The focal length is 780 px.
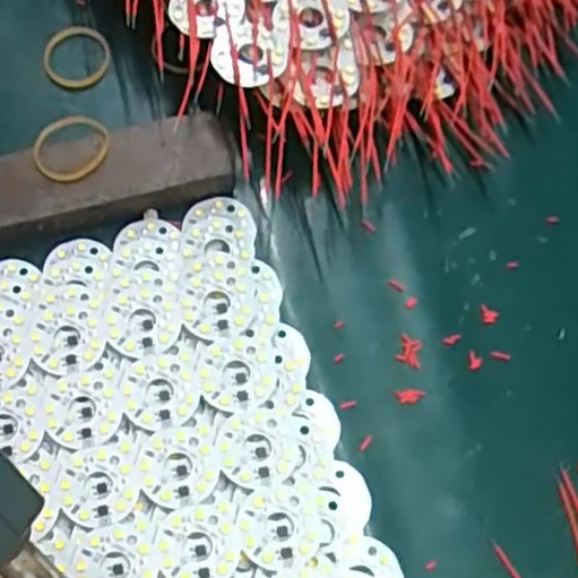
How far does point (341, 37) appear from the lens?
0.349 metres

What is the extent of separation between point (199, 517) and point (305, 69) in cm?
18.8

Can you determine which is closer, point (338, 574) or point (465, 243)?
point (338, 574)

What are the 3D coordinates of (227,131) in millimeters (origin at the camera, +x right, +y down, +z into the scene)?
(-28, -65, 345)

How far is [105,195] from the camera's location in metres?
0.324

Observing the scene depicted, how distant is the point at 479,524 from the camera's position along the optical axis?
0.297 m

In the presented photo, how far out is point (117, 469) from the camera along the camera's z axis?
283mm

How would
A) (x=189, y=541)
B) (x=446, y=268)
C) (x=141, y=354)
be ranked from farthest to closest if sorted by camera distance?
(x=446, y=268), (x=141, y=354), (x=189, y=541)

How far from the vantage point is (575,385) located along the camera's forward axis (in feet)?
1.070

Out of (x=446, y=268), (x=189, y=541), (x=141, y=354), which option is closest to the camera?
(x=189, y=541)

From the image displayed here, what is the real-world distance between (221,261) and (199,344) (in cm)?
3.8

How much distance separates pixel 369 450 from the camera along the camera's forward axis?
0.305 m

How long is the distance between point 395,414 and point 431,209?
0.315 feet

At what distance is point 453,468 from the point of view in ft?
1.002

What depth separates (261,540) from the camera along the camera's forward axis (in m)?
0.278

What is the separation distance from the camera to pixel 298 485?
0.950ft

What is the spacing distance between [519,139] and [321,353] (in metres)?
0.133

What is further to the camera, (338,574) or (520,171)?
(520,171)

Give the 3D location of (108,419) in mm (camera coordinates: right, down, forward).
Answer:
(-70, 50, 291)

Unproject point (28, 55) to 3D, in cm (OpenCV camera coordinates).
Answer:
(-12.2, -10.8, 37.0)

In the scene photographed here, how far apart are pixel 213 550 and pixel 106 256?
0.131 meters
